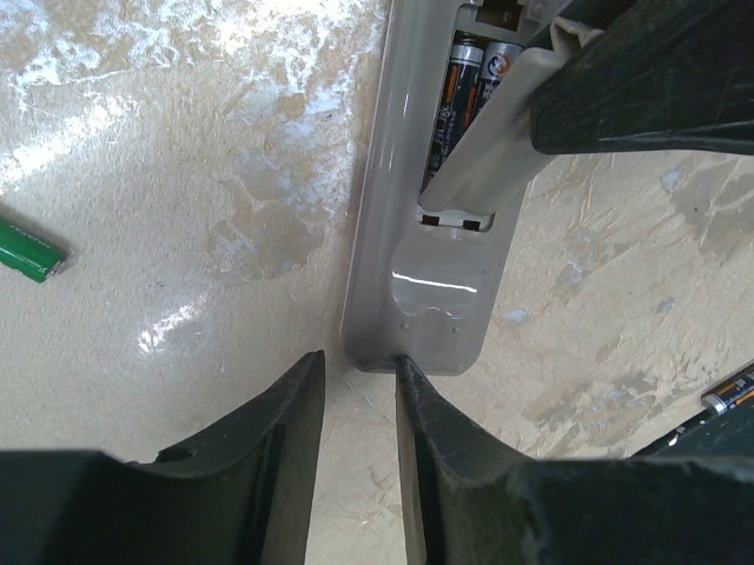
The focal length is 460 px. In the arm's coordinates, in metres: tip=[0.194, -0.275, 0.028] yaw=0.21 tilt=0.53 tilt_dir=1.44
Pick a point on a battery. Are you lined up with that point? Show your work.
Battery: at (25, 252)
Going straight down, the gripper lands at: (358, 359)
Error right in the picture ≈ -0.091 m
Error up in the picture ≈ 0.039 m
Picture right, in the arm's axes = (cos(yaw), sin(yaw)) = (cos(0.21), sin(0.21)) = (0.978, 0.208)
Picture up, in the arm's axes = (-sin(yaw), cos(yaw)) = (-0.208, 0.978)
Move = error right · picture right + error up · picture up = -0.091 · (0.978, 0.208) + 0.039 · (-0.208, 0.978) = (-0.097, 0.019) m
Goal = tip + move = (0.194, -0.275) + (-0.097, 0.019) = (0.097, -0.256) m
Length of the move = √((-0.097)² + 0.019²) = 0.099 m
Lined up (within 0.02 m)? 0.099 ≥ 0.02, so no
